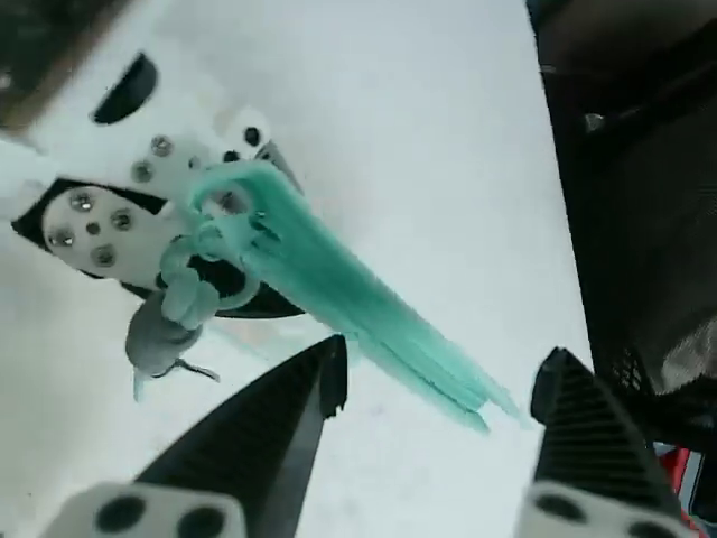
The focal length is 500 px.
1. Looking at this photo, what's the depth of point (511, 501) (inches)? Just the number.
17.5
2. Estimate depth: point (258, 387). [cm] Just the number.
11.0
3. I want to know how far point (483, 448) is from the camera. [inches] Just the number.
17.0
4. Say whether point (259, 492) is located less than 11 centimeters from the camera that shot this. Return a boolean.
true
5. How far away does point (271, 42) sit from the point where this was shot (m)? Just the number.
0.364
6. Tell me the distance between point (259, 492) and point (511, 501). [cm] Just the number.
42.6
